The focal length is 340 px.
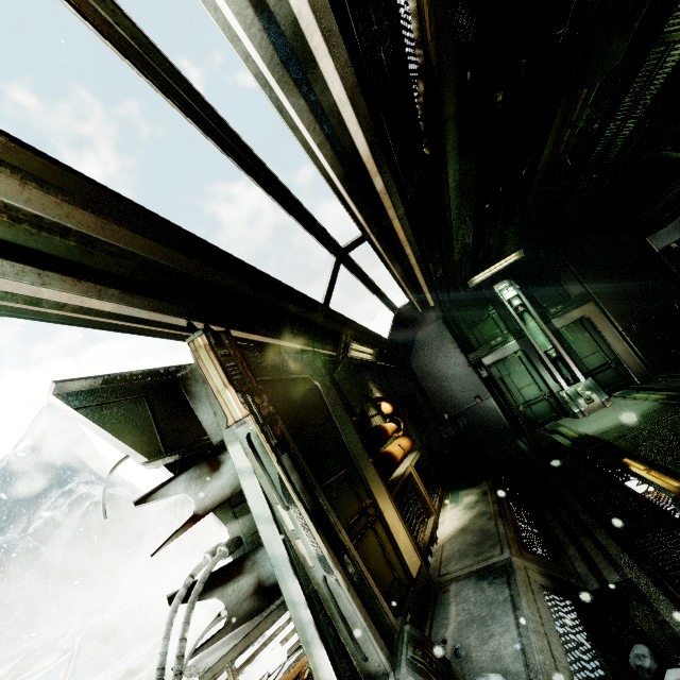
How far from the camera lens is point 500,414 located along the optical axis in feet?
31.8

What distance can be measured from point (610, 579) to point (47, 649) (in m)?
28.2

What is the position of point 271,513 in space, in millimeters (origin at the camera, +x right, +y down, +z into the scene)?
(-431, 1093, 2139)

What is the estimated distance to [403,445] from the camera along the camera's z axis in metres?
5.69

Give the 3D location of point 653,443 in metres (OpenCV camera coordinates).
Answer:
(4.69, 1.55, 5.07)

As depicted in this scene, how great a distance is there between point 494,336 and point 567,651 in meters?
8.70

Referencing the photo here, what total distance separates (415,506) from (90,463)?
2815 inches

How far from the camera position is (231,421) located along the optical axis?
2.14 meters

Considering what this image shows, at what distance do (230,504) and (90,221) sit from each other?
6.78 ft

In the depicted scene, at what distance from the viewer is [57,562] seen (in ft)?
113

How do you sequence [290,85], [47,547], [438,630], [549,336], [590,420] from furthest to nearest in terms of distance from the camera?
[47,547] → [549,336] → [590,420] → [438,630] → [290,85]

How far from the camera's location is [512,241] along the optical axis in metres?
9.23

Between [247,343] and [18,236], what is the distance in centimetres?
168

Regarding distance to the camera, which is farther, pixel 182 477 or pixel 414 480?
pixel 414 480

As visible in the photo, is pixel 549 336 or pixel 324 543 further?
pixel 549 336

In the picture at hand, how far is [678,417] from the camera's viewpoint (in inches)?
219

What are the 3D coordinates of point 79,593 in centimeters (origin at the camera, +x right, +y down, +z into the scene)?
(-2457, 2387, 3203)

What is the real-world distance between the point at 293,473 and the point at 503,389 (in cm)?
912

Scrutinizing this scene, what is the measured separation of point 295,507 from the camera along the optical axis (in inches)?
80.4

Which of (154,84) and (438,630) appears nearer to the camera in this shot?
(154,84)

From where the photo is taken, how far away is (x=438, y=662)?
204 centimetres

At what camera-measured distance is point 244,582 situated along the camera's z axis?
2.20 m

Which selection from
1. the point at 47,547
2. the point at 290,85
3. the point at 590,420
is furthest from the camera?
the point at 47,547
